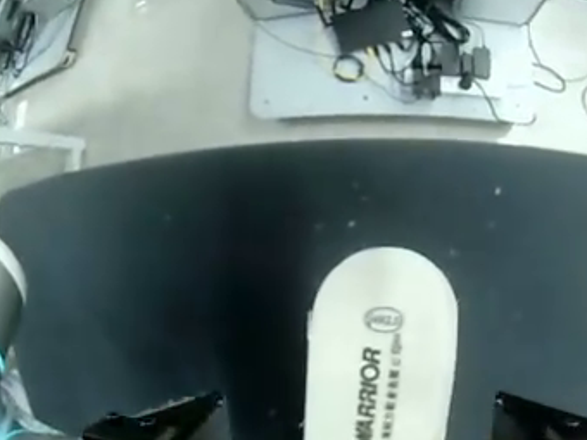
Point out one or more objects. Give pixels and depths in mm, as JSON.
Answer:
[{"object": "white oval insole", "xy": [382, 370], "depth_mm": 148}]

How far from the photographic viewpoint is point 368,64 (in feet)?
3.016

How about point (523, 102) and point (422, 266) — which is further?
point (523, 102)

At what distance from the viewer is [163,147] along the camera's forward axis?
1.181 meters

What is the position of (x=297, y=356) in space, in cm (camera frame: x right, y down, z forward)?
(0.2, 12.2, 31.3)

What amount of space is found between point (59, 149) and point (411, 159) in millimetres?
1502

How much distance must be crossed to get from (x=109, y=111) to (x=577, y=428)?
152.3 cm

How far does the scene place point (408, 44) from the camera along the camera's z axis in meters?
0.877

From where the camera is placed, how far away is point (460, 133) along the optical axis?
92.9cm

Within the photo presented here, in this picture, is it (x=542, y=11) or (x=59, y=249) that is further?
(x=542, y=11)

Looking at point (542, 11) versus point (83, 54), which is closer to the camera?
point (542, 11)

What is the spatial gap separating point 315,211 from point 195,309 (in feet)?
0.494

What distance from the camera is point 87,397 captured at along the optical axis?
0.400 metres

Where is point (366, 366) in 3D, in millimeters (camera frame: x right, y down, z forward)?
(31, 64, 149)

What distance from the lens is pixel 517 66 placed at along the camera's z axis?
81.7cm

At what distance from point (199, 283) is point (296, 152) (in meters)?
0.150

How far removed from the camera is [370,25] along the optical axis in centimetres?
88.4

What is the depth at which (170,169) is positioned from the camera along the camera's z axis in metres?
0.345
